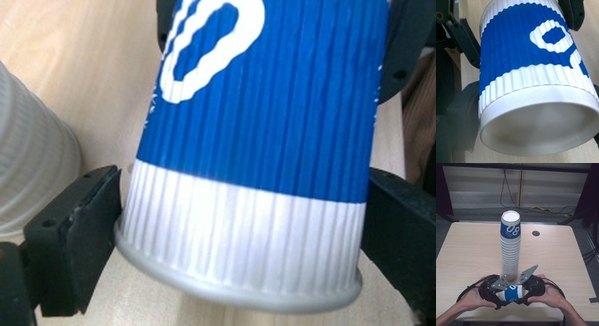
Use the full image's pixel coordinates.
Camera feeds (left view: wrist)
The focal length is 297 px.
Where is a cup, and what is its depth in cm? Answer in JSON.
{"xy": [256, 136], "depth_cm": 5.6}
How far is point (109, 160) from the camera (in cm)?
17.5
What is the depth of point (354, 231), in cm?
6.2
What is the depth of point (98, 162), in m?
0.17
